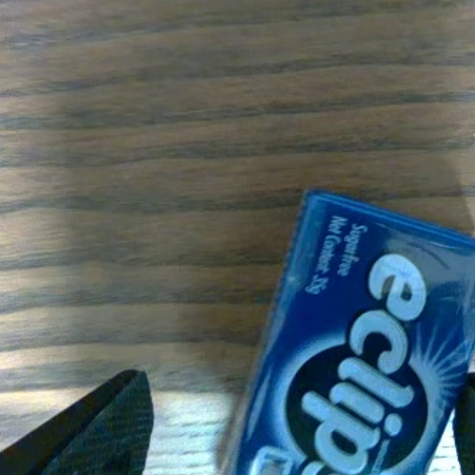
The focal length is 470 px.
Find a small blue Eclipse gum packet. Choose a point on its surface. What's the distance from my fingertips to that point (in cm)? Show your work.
Where the fingertips would meet: at (295, 396), depth ~ 9.5 cm
Small blue Eclipse gum packet: at (389, 283), depth ~ 8.2 cm
Ahead = object depth - fingertip depth = 8.2 - 9.5 = -1.3 cm
Right of the fingertips ~ 1.7 cm
Down from the fingertips ~ -2.5 cm
Straight-line distance = sqrt(ahead**2 + right**2 + down**2) = sqrt((-1.3)**2 + 1.7**2 + (-2.5)**2) = 3.3 cm
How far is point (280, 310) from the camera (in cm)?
8.5
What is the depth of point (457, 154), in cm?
10.0
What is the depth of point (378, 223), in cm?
8.1
